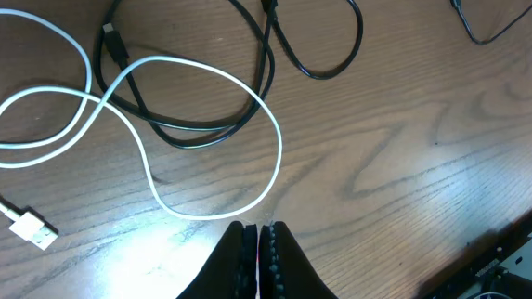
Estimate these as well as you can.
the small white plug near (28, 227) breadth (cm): 1.5
